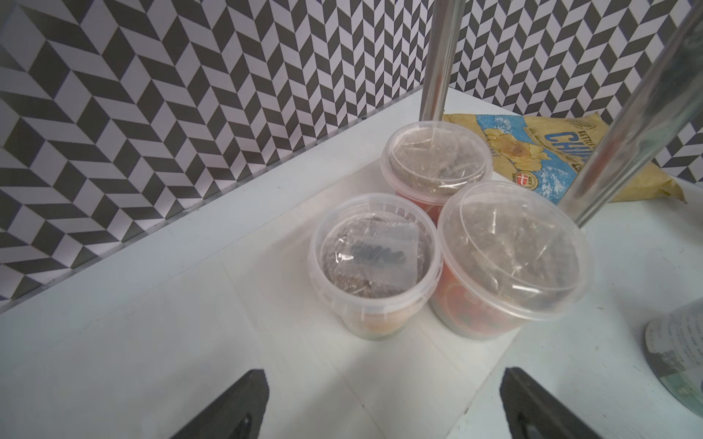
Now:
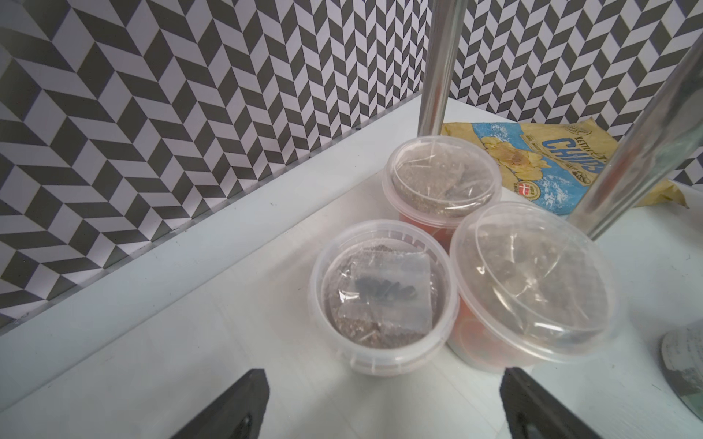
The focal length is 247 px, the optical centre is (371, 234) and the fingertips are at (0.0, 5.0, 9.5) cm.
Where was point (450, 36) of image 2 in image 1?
[452, 22]
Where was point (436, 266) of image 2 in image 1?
[425, 236]
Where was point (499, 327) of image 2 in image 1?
[479, 289]
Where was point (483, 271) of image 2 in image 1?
[466, 242]
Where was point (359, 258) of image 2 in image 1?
[355, 226]
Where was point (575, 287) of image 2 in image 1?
[550, 257]
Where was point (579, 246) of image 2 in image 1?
[557, 222]
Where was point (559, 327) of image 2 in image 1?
[533, 288]
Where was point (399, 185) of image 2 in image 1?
[396, 165]
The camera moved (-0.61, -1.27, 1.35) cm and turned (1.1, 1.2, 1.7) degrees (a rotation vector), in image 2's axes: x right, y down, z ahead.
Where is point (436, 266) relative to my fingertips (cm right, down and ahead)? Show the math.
In image 1: (425, 236)
Lens distortion: small, but non-square pixels can throw off triangulation
Estimated depth ≈ 13.0 cm
Right of the camera = (x - centre x) · depth / focal length = (436 - 371) · 13.0 / 247 = 3.4 cm
Down from the camera = (y - centre y) · depth / focal length = (266 - 234) · 13.0 / 247 = 1.7 cm
Offset = (right, down, depth) - fingertips = (3.4, 1.7, 13.0) - (0.0, 5.0, 9.5) = (3.4, -3.3, 3.5) cm
Between the fingers? no
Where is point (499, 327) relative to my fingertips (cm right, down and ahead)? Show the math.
In image 1: (479, 289)
Lens distortion: small
With the camera's turn undone = (479, 289) rotated by (-1.1, -1.2, -1.7) degrees = (475, 290)
Shift in y = 290 - 327 = -37 px
Pixels from centre = 290 - 234 = 56 px
Depth = (focal length · move down - pixels from centre · move ahead) / shift = (247 · (-1.27) - 56 · 1.35) / (-37) = (-313.69 - 75.6) / (-37) = -389.29 / (-37) = 10.5 cm
Right of the camera ≈ 5.4 cm
Down from the camera ≈ 3.7 cm
Offset = (right, down, depth) - fingertips = (5.4, 3.7, 10.5) - (0.0, 5.0, 9.5) = (5.4, -1.3, 1.0) cm
Between the fingers? no
